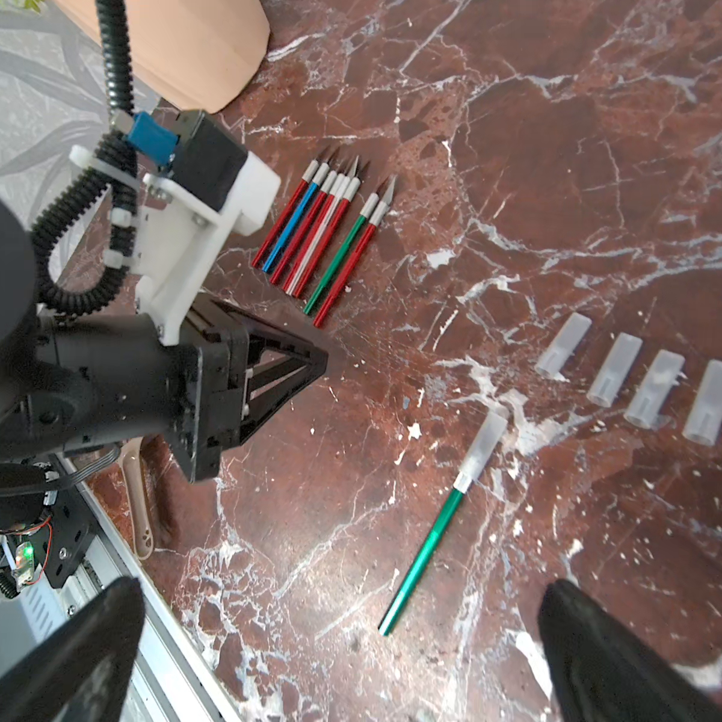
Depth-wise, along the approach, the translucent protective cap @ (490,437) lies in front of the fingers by 14.1 cm.
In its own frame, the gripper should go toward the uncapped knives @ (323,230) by 1.5 cm to the left and 2.4 cm up.
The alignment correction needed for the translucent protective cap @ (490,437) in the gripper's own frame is 9.2 cm to the right and 6.0 cm down.
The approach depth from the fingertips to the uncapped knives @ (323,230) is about 31.7 cm.
